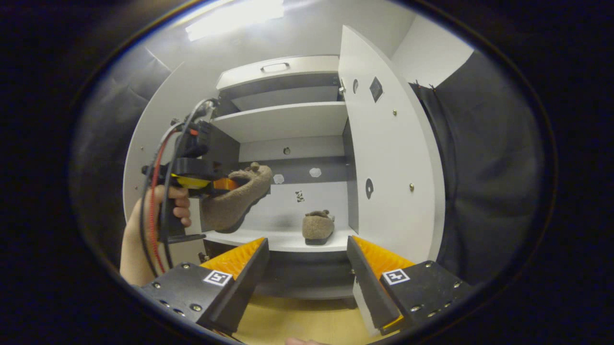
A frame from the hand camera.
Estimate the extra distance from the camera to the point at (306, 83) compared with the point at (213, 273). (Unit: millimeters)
433
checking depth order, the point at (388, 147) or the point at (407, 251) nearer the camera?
point at (407, 251)
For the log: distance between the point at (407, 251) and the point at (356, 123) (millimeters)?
301
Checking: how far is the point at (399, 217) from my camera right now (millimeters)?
156
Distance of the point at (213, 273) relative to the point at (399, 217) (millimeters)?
192
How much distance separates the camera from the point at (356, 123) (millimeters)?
319
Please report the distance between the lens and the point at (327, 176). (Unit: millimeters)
639
